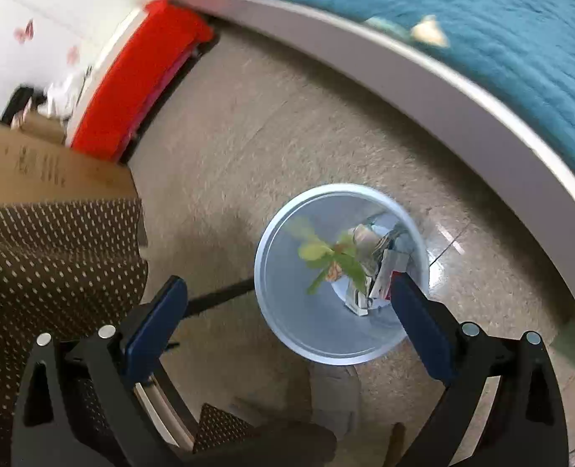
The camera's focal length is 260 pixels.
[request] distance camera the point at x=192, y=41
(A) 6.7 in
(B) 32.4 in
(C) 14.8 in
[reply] B
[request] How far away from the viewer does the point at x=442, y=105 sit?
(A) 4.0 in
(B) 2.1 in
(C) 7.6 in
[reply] C
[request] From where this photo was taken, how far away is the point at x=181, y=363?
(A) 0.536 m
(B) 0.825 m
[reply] B
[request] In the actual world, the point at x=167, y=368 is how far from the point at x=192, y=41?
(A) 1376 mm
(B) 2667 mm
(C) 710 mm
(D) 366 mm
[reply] A
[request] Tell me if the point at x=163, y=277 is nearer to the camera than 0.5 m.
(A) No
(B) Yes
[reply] A
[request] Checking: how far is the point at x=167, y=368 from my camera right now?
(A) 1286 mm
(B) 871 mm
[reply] B
